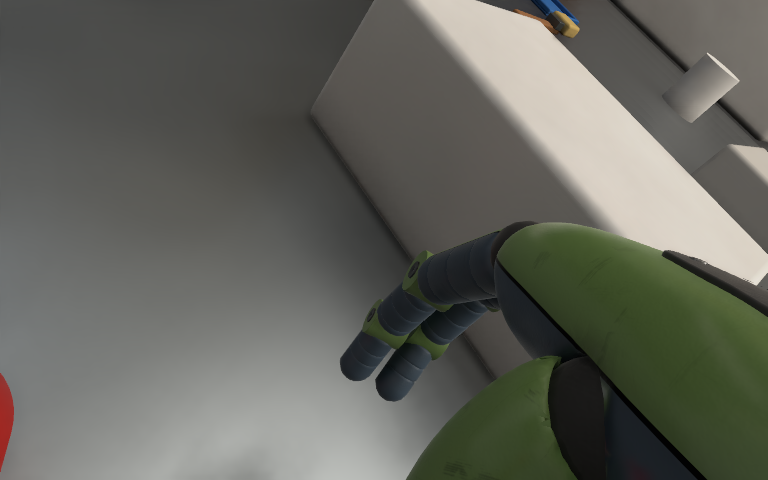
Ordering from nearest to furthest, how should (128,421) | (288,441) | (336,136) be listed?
(128,421) < (288,441) < (336,136)

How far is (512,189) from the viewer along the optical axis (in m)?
0.329

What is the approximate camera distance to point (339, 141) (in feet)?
1.386

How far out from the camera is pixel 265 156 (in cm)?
38.4

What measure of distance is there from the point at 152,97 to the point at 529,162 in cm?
24.6

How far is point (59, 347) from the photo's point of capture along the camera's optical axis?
0.231 meters

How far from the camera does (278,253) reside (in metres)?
0.332

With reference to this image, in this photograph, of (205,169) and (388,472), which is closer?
(388,472)

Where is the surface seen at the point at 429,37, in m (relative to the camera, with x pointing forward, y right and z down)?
(0.353, 0.029, -0.131)

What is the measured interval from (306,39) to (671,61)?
1780mm

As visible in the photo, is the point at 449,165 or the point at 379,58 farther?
the point at 379,58

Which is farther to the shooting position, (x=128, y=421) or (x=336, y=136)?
(x=336, y=136)

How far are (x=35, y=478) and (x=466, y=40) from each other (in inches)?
12.82

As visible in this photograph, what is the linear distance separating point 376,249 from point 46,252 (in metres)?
0.200

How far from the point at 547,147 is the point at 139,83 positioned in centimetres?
26.5

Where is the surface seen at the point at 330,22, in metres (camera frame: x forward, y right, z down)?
(0.585, -0.057, -0.233)

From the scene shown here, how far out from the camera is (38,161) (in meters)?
0.283

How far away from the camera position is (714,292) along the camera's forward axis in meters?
0.075

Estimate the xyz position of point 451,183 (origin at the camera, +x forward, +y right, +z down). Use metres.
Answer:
(0.358, 0.044, -0.037)

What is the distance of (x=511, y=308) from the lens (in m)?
0.106

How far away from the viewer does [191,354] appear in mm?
260

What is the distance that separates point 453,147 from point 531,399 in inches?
11.34

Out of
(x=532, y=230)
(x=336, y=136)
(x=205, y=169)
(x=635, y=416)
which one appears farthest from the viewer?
(x=336, y=136)
